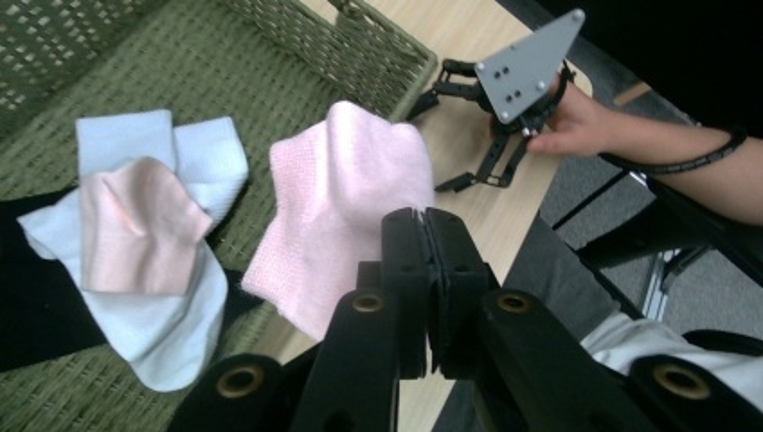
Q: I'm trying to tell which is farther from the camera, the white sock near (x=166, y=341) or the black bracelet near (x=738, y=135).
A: the black bracelet
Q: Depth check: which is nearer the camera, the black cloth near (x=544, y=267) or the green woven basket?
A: the green woven basket
